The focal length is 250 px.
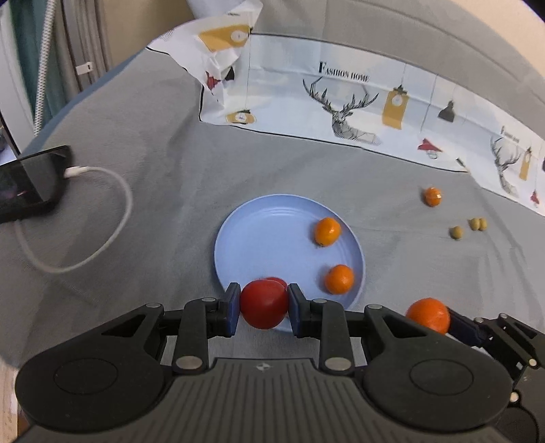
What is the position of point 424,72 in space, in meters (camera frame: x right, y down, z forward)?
(0.398, -0.391, 0.453)

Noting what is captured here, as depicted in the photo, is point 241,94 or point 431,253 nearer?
point 431,253

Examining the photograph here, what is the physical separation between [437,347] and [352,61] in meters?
0.616

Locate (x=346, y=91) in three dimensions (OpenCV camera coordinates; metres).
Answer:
(0.198, -0.334, 0.535)

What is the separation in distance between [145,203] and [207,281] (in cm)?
12.1

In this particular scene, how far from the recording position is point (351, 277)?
0.985 ft

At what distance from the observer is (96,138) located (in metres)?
0.217

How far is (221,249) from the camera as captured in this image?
1.030 feet

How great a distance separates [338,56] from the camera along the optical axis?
47.3cm

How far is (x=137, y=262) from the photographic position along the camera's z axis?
260 mm

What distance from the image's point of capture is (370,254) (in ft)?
1.180

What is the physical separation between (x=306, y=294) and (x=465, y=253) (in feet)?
1.131

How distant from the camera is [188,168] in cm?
38.7

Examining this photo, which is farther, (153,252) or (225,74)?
(225,74)

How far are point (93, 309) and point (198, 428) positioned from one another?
20.5 cm

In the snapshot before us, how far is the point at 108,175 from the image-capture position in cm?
20.7

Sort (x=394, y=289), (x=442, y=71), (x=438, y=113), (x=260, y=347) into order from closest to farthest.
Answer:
(x=260, y=347) → (x=394, y=289) → (x=442, y=71) → (x=438, y=113)

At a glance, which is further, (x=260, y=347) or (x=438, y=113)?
(x=438, y=113)

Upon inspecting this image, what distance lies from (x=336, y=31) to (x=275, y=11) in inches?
5.66

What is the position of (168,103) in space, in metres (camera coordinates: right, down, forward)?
(-0.141, -0.179, 0.314)

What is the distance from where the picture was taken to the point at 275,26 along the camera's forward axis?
433 mm

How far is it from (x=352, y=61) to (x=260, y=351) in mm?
608

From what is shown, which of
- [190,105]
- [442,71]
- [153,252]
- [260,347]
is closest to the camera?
[260,347]
